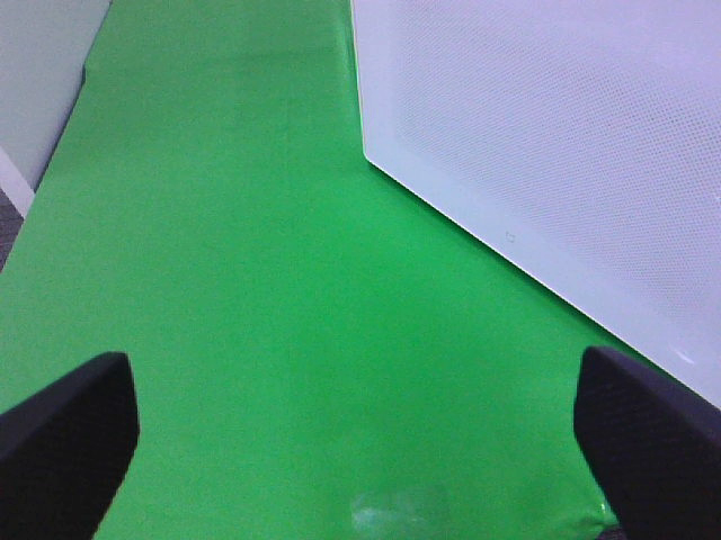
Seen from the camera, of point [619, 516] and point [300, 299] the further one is point [300, 299].
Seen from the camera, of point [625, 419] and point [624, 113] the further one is point [624, 113].
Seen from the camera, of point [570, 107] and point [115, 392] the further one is point [570, 107].
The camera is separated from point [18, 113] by 56.4 cm.
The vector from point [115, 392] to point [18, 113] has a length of 56.5 cm.
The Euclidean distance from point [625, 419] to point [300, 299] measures 36.9 cm.
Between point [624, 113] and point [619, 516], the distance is 24.5 cm.
